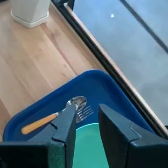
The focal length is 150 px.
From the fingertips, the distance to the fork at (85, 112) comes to 34 cm.
